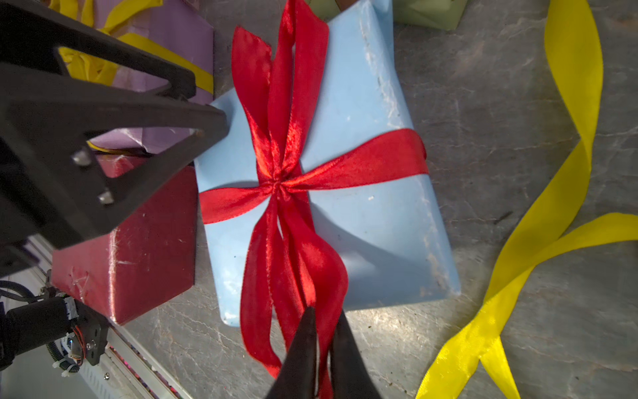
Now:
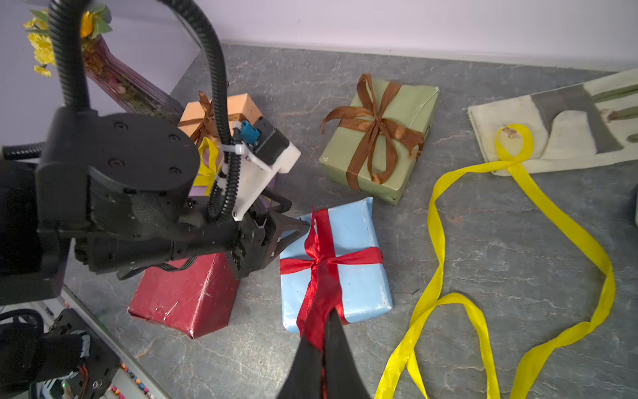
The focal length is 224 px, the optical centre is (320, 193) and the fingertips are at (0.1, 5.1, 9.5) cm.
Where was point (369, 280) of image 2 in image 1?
[391, 223]
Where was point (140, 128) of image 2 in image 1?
out of view
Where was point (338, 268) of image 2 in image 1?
[311, 201]
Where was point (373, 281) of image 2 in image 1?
[403, 225]
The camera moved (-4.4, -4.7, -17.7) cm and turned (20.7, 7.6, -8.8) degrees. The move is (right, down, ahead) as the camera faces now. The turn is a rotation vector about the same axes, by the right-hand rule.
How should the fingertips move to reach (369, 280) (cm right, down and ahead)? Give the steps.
In image 1: (391, 223)
Lens distortion: small, but non-square pixels can throw off triangulation
Depth ≈ 26.2 cm
Right of the camera ≈ 5.7 cm
Down from the camera ≈ 9.5 cm
Offset = (right, down, depth) - fingertips = (5.7, 9.5, 26.2) - (0.1, 5.1, 9.5) = (5.6, 4.4, 16.7) cm
Between the fingers? no
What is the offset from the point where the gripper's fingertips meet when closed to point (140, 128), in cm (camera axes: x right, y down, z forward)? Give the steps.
In image 1: out of view, so can't triangulate
Depth ≈ 13.7 cm
Right of the camera ≈ -11.1 cm
Down from the camera ≈ -3.7 cm
Offset = (right, down, depth) - fingertips = (-11.1, -3.7, 13.7) - (0.1, 5.1, 9.5) = (-11.2, -8.8, 4.2) cm
Between the fingers? no
